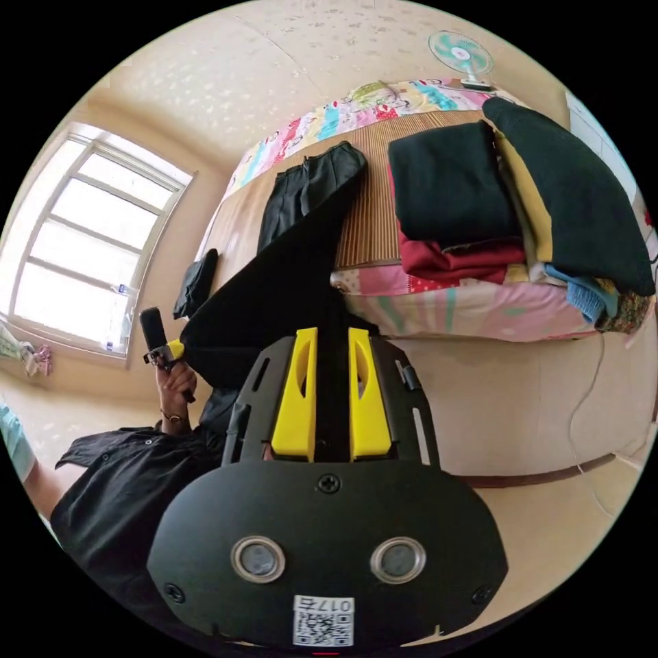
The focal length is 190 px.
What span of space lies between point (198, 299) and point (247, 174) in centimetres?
108.1

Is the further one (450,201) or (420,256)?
(420,256)

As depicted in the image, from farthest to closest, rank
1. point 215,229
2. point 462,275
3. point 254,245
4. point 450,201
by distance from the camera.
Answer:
point 215,229
point 254,245
point 462,275
point 450,201

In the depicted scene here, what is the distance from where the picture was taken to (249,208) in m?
0.878

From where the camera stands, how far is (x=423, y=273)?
34.4cm

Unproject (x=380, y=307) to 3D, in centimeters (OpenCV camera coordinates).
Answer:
(13.6, -7.8, 50.8)

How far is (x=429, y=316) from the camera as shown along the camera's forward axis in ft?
1.612

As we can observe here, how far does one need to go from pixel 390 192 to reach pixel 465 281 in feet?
1.146

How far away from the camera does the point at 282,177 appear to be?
0.723 metres

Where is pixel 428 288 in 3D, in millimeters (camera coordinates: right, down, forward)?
(219, -106, 391)

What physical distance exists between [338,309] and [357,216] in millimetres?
285

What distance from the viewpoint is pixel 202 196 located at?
4.599 feet

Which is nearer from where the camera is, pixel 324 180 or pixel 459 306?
pixel 459 306

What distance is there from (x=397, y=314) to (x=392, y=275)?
141mm

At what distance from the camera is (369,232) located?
466 mm

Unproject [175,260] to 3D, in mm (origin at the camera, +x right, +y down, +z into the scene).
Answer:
(-1400, -684, 1322)

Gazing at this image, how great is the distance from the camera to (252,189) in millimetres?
939

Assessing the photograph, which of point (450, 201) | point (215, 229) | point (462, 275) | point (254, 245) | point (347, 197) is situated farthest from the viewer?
point (215, 229)

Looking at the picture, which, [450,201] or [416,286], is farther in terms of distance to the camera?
[416,286]

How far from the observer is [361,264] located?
0.454 metres

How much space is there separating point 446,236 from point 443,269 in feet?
0.263

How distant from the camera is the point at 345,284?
1.619ft

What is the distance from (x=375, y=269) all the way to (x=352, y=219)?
19.9 centimetres
